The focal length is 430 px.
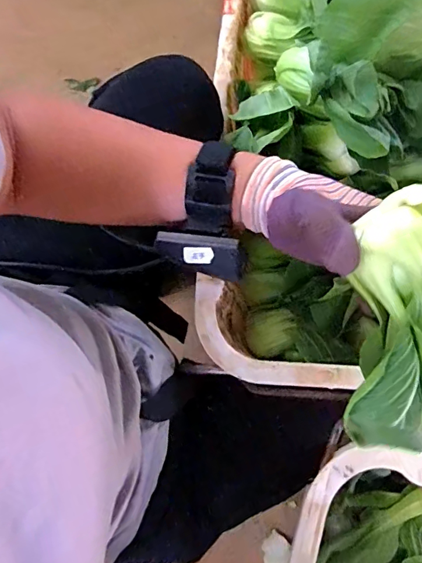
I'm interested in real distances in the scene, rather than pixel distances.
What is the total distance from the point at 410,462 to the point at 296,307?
0.241 meters

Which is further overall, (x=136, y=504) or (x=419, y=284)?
(x=136, y=504)

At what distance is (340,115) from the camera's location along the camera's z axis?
39.4 centimetres

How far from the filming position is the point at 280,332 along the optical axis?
552mm

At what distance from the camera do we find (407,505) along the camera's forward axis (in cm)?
44.6

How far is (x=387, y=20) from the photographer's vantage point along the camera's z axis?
400 mm

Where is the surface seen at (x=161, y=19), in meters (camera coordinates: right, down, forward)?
(-0.103, -0.630, 1.050)

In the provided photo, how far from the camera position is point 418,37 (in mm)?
397

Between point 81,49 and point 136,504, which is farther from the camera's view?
point 81,49

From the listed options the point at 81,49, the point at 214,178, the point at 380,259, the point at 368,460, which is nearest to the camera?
the point at 380,259

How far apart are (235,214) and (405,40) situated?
27.6 centimetres

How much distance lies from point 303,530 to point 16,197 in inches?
14.33

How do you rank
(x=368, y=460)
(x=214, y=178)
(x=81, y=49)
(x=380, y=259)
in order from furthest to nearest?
1. (x=81, y=49)
2. (x=368, y=460)
3. (x=214, y=178)
4. (x=380, y=259)

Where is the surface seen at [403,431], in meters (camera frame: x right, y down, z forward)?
(0.126, 0.096, 0.259)

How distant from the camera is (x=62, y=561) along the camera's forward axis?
0.243 metres

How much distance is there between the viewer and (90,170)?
326 mm

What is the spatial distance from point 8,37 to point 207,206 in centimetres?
108.4

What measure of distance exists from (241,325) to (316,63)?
0.333 metres

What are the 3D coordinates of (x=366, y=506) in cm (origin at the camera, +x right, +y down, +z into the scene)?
(18.4, 25.8, 47.5)

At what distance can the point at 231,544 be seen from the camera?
0.761m

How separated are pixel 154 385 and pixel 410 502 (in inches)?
12.14

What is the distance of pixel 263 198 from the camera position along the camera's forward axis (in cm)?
31.0

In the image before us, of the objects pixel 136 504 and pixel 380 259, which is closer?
pixel 380 259
